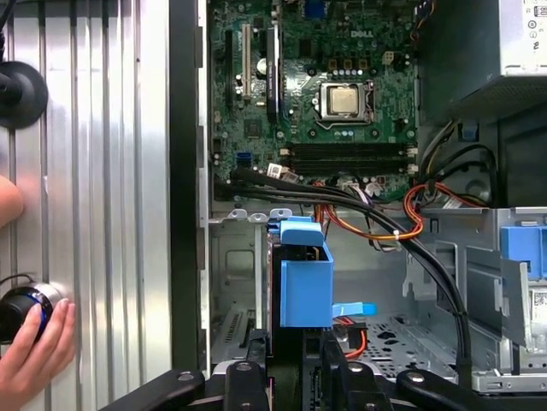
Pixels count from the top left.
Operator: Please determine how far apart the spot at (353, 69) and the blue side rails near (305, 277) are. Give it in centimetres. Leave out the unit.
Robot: 35
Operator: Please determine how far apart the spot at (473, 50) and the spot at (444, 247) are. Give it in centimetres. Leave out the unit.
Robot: 19
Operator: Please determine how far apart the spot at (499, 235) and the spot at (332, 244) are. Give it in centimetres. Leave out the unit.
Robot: 19
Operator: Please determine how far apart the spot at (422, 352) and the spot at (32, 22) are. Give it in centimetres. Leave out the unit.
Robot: 59
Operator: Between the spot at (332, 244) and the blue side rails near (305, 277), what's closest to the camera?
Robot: blue side rails near (305, 277)
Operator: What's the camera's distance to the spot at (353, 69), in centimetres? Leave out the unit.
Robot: 40
